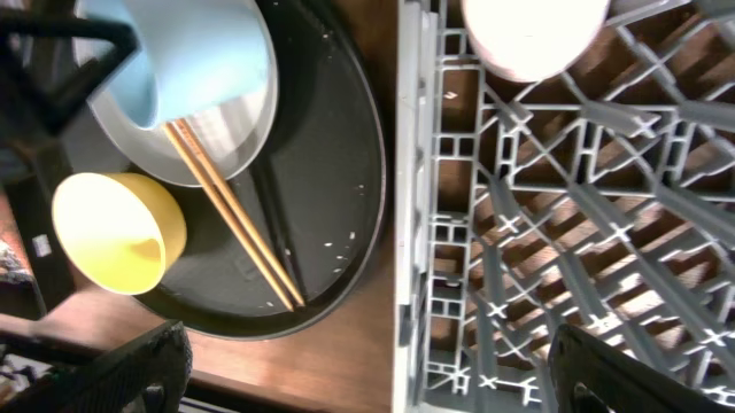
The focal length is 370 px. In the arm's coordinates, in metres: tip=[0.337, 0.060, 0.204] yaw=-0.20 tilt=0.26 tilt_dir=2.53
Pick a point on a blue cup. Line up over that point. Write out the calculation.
Blue cup: at (198, 64)
Where the gripper would land: (417, 202)
Offset right in the image ≈ -0.140 m
Offset up in the image ≈ 0.074 m
Image right, in the arm's axes = (cos(yaw), sin(yaw)) = (cos(-0.20), sin(-0.20)) = (0.980, -0.199)
Image up, in the arm's axes = (-sin(yaw), cos(yaw)) = (0.199, 0.980)
Move = offset right × image right + offset up × image up = -0.140 × (0.980, -0.199) + 0.074 × (0.199, 0.980) = (-0.122, 0.100) m
Goal = tip + move = (0.337, 0.060) + (-0.122, 0.100) = (0.215, 0.160) m
Distance to move = √((-0.122)² + 0.100²) = 0.158 m
Lined up already (within 0.02 m)? 0.158 ≥ 0.02, so no
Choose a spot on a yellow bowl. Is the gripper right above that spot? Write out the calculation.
Yellow bowl: at (116, 212)
Where the gripper would land: (417, 202)
Offset right in the image ≈ -0.315 m
Offset up in the image ≈ -0.064 m
Image right, in the arm's axes = (cos(yaw), sin(yaw)) = (cos(-0.20), sin(-0.20)) = (0.980, -0.199)
Image up, in the arm's axes = (-sin(yaw), cos(yaw)) = (0.199, 0.980)
Move = offset right × image right + offset up × image up = -0.315 × (0.980, -0.199) + (-0.064) × (0.199, 0.980) = (-0.321, 0.000) m
Goal = tip + move = (0.337, 0.060) + (-0.321, 0.000) = (0.016, 0.060) m
Distance to move = √((-0.321)² + 0.000²) = 0.321 m
Lined up (within 0.02 m)? 0.321 ≥ 0.02, so no
